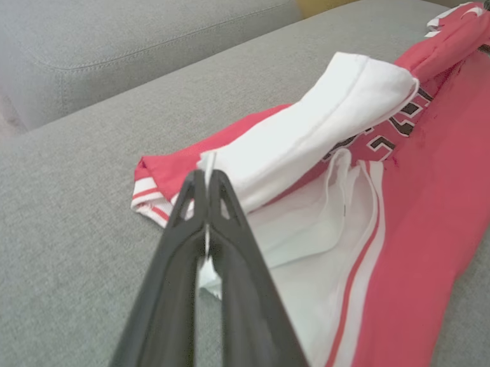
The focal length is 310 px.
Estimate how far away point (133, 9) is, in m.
0.499
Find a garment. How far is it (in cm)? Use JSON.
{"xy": [371, 202], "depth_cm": 19.3}
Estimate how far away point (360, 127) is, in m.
0.148
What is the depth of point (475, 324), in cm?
16.1
